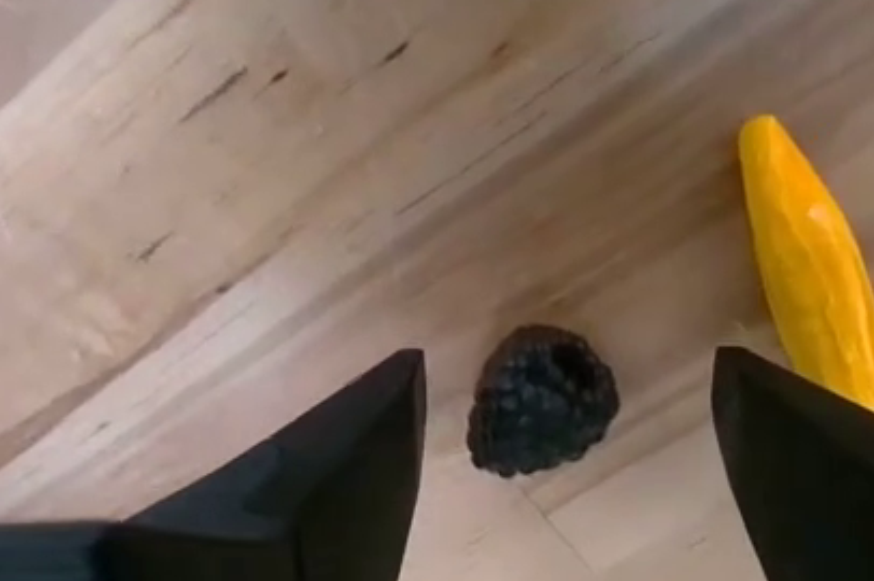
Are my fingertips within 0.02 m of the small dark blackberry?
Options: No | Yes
Yes
